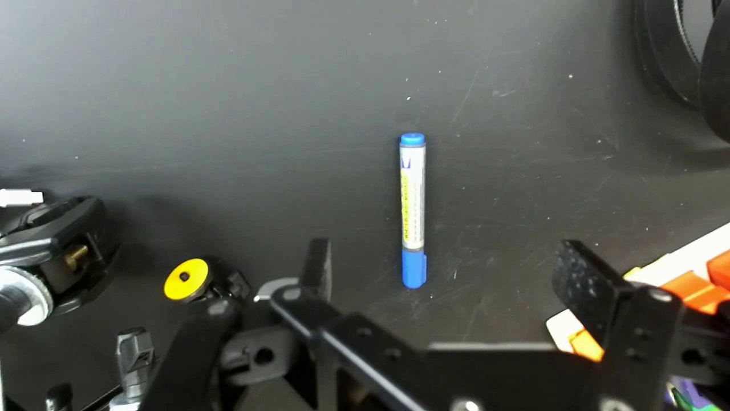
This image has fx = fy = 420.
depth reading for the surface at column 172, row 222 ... 0.323 meters
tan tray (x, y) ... Tan tray not found
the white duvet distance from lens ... Not in the image
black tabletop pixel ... column 228, row 102
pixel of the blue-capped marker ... column 413, row 196
